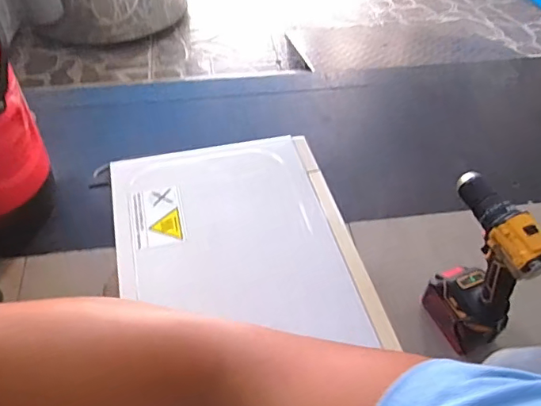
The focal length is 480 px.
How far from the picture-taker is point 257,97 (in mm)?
1133

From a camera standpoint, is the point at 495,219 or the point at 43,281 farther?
the point at 43,281

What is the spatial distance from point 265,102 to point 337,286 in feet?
2.146

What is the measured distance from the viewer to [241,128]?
1145mm

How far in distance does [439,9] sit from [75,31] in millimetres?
1368

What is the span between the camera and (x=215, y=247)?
59.8 centimetres

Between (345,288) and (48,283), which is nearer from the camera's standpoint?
(345,288)

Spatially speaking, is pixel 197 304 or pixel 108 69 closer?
pixel 197 304

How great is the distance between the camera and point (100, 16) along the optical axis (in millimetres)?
1574

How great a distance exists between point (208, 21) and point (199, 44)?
21.2cm

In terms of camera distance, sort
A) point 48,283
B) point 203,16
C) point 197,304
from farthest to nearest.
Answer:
1. point 203,16
2. point 48,283
3. point 197,304

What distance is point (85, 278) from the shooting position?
82.3cm

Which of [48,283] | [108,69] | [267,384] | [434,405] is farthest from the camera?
[108,69]

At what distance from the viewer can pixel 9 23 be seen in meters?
1.555

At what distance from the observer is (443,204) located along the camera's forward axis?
3.253 ft

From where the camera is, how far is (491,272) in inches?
26.47

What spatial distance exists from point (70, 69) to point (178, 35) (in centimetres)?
40.4

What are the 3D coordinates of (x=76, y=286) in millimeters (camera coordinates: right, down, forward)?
(-330, 142, 818)

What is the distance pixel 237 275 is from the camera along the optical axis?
58.1cm

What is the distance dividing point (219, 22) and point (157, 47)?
0.300m

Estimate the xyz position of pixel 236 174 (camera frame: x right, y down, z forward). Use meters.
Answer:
(-0.048, -0.040, 0.680)

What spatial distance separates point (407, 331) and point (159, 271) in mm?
472

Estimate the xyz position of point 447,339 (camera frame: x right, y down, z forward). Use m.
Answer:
(0.294, 0.228, 0.798)
